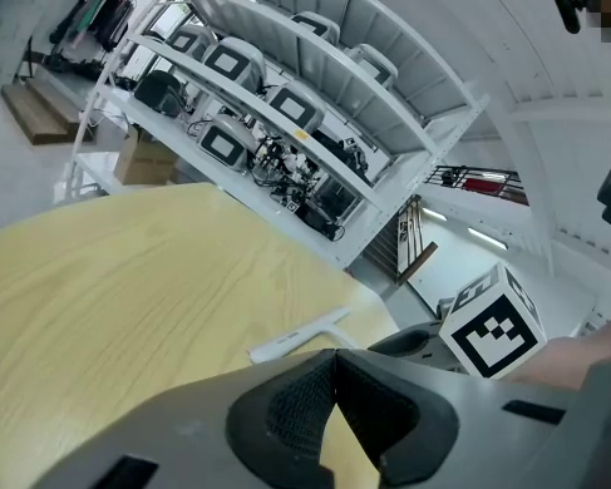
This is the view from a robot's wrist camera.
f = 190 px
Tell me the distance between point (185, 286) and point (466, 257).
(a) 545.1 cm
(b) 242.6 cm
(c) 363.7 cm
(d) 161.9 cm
a
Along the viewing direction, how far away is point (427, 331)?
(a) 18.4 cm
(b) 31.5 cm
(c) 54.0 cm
a
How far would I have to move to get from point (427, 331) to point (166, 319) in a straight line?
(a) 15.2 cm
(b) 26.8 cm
b
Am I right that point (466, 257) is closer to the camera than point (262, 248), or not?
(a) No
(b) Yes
a
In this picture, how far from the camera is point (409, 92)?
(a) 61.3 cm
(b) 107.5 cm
b
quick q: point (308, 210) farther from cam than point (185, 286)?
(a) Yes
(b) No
a
